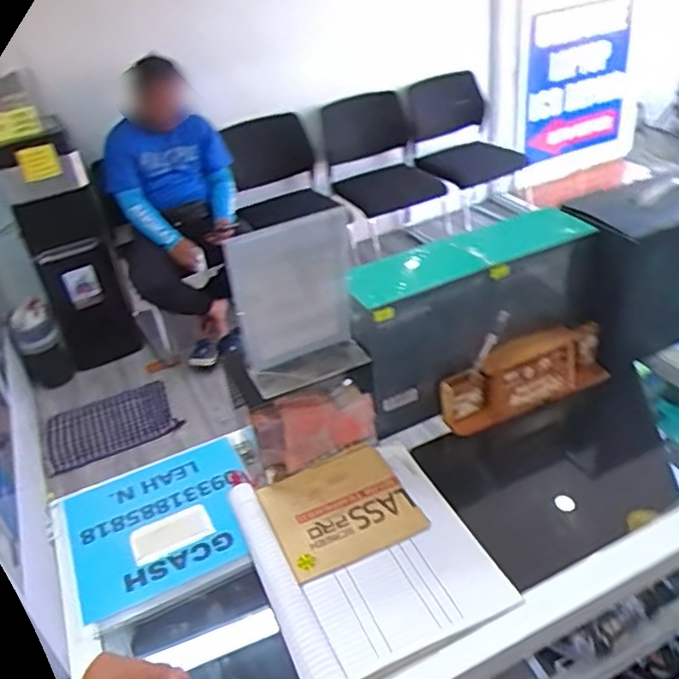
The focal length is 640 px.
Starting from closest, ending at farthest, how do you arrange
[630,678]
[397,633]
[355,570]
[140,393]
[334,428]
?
[397,633] → [355,570] → [334,428] → [630,678] → [140,393]

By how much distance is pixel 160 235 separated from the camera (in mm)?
2647

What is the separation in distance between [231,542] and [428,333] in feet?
1.069

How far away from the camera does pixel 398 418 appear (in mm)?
794

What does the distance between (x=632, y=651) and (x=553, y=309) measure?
0.438m

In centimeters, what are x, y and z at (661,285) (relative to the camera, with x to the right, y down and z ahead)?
(41.2, -7.0, 81.5)

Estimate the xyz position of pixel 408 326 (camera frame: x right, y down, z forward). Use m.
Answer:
(0.080, -0.015, 0.743)

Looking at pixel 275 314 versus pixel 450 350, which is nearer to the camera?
pixel 275 314

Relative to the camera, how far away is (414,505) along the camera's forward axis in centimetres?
70.0

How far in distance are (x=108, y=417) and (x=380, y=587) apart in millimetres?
2383

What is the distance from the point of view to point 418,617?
59.0cm

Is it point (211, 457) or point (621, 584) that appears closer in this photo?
point (621, 584)

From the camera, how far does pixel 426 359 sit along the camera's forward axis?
767 mm

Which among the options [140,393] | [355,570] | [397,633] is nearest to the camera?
[397,633]

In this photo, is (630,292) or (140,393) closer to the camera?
(630,292)

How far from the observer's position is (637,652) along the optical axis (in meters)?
0.793

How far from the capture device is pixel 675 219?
785 millimetres

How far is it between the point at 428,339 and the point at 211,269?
6.973 feet

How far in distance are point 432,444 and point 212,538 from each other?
299 millimetres

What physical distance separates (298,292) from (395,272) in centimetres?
11.3

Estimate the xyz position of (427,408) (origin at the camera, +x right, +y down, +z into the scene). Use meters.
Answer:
(0.111, 0.087, 0.802)

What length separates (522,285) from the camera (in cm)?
76.9

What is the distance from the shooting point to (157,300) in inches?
113.08
